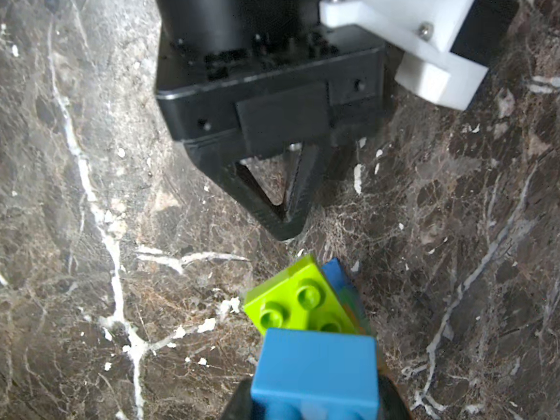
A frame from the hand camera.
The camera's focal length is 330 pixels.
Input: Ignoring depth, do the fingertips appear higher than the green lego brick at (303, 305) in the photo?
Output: no
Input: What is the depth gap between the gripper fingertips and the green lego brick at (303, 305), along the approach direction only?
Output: 1.0in
